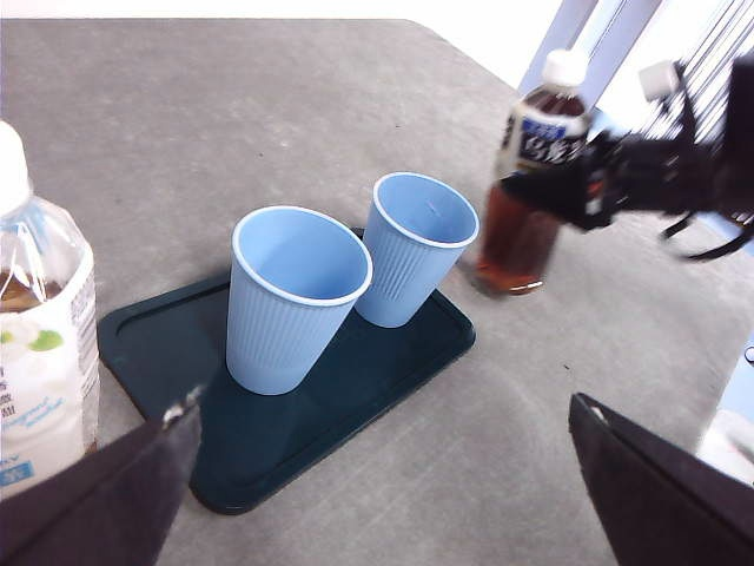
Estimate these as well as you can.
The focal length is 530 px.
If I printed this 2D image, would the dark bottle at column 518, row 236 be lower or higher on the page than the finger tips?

The dark bottle at column 518, row 236 is higher in the 2D image.

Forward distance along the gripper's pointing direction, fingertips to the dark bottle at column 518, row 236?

About 375 mm, forward only.

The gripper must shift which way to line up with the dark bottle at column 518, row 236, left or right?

Looks like right.

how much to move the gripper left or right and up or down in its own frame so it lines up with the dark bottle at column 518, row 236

You'd move 122 mm right and 62 mm down.

